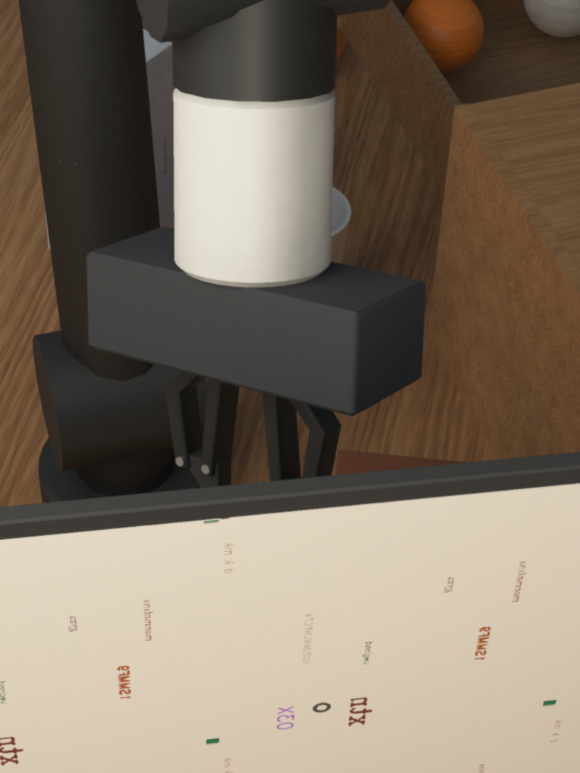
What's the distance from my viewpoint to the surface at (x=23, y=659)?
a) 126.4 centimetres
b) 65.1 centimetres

b)

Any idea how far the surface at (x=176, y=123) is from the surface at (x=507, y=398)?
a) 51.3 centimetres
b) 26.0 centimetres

a)

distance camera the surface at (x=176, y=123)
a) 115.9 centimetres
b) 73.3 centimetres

b)

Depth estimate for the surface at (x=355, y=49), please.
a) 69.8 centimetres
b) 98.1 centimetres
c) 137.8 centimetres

c)

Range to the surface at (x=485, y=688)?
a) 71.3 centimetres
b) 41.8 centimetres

a)

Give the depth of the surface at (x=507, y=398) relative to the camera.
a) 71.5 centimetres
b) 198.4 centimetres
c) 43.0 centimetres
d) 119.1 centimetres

d)

